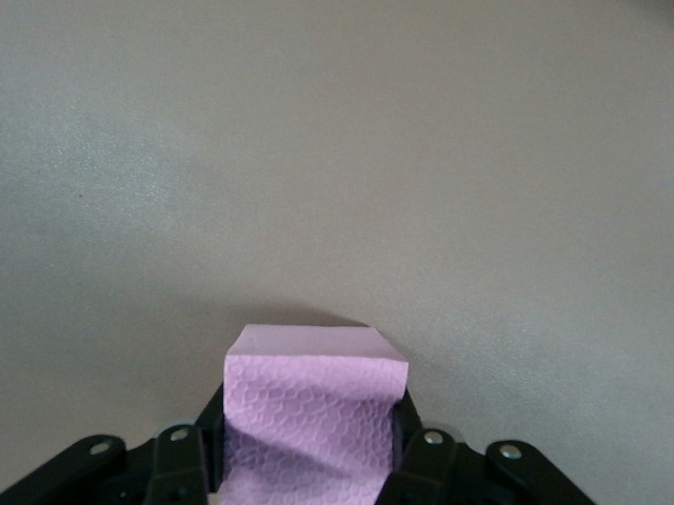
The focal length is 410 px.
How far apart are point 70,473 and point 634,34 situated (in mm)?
300

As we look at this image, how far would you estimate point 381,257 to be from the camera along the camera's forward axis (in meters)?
0.195

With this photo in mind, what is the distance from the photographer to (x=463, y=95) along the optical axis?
20.2cm

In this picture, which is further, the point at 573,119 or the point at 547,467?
the point at 573,119

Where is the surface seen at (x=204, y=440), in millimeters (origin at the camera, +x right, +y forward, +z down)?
(-40, 119, 54)

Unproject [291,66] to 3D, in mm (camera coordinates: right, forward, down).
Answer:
(-23, 193, -90)

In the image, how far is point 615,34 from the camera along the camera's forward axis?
212mm

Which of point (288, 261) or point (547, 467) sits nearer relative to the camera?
point (547, 467)

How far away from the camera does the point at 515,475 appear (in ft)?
0.321

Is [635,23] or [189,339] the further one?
[635,23]

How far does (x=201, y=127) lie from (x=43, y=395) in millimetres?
137

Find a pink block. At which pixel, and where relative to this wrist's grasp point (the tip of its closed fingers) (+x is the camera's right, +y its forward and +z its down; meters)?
[314,404], offset (0.002, -0.040, -0.017)

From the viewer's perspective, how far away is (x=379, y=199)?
0.196 meters

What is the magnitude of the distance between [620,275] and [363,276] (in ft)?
0.442

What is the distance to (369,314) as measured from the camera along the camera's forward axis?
7.64 inches

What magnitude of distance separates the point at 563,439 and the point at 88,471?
0.207 m

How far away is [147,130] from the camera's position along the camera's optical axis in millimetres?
184

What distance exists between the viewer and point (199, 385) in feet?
0.605
